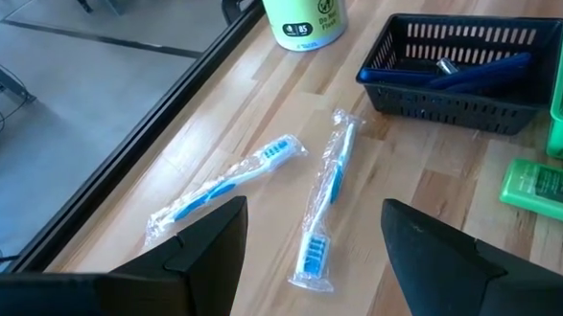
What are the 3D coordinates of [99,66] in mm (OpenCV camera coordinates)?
(-1437, -722, 2471)

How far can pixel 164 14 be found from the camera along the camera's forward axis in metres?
2.732

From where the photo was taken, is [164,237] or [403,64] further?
[403,64]

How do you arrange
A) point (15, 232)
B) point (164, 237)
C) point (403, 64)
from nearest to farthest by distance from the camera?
point (164, 237) < point (403, 64) < point (15, 232)

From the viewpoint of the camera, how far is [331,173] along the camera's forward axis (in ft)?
0.995

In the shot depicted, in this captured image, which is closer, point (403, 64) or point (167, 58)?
point (403, 64)

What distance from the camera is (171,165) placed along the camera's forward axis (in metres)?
0.383

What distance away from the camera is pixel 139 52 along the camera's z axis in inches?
95.66

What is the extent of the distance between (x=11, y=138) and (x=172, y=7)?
1627 mm

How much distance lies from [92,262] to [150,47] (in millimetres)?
2454

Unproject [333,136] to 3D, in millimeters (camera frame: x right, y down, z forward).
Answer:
(56, -23, 335)

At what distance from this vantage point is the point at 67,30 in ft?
10.345

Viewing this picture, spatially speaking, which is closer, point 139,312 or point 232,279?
point 139,312

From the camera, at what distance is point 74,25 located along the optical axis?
10.312 feet

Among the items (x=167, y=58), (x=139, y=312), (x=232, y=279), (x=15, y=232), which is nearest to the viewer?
(x=139, y=312)

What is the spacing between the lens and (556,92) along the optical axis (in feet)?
0.746

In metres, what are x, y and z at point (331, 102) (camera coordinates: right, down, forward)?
(0.059, -0.065, 0.369)

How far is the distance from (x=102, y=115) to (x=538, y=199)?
229.5 cm

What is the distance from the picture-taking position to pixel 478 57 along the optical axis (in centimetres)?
32.6

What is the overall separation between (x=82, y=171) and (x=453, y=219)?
6.407ft

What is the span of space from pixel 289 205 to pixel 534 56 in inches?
10.91

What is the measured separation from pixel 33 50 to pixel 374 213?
151.80 inches

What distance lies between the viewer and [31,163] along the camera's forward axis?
1.932 meters
